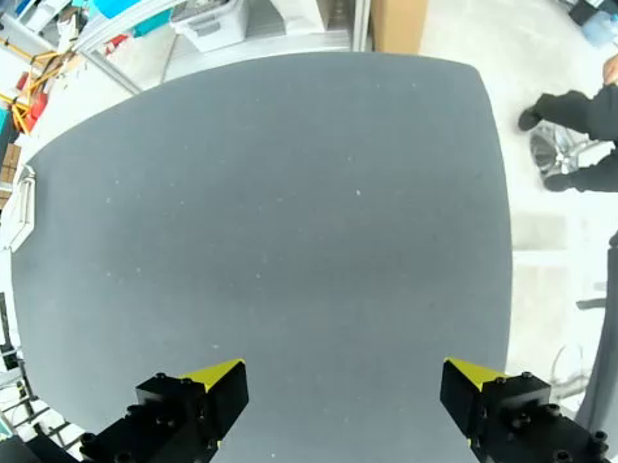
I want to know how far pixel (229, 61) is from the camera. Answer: 43.6 inches
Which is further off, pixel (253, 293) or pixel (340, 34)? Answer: Pixel (340, 34)
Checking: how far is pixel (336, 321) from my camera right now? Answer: 12.6 inches
